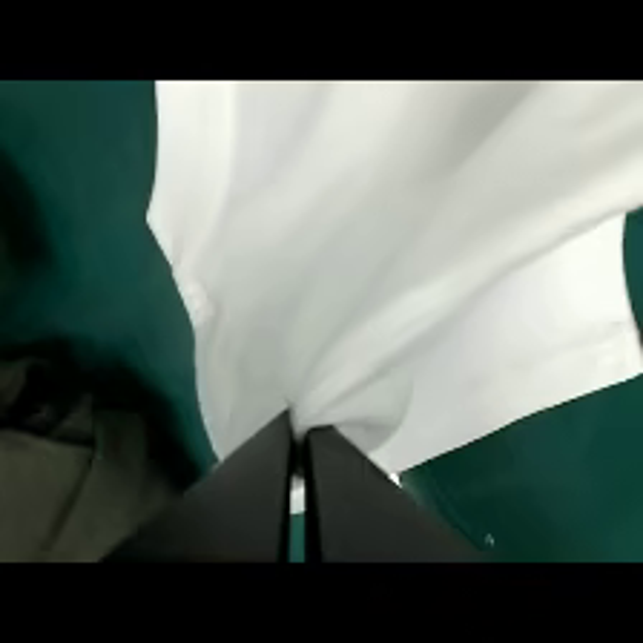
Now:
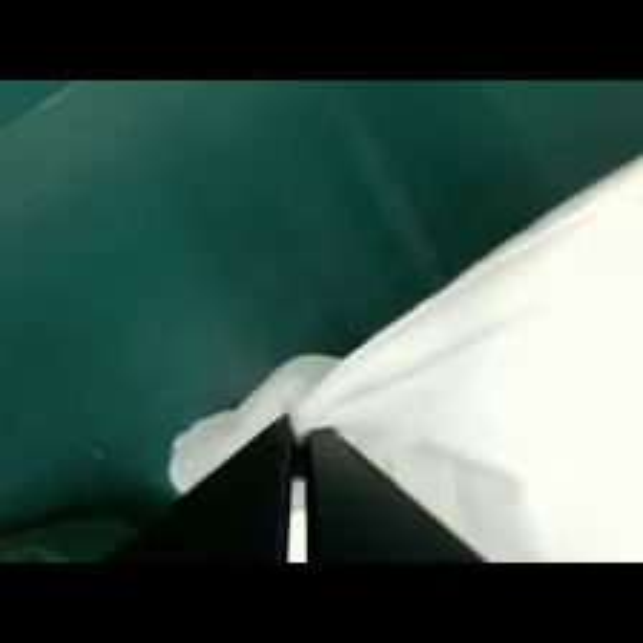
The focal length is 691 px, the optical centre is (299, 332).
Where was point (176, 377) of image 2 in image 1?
out of view
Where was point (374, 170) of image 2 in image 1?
out of view
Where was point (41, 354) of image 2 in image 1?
out of view
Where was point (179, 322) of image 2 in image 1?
out of view
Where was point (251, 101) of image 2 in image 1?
out of view
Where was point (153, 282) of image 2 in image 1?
out of view
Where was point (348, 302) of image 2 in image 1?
out of view
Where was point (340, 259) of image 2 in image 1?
out of view
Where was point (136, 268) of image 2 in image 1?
out of view
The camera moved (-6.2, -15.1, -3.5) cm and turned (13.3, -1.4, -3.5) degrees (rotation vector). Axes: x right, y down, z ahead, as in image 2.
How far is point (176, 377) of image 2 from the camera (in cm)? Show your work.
In image 1: out of view, so can't triangulate
Depth: about 38.6 cm
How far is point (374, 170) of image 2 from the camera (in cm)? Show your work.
In image 1: out of view, so can't triangulate
Depth: about 38.5 cm
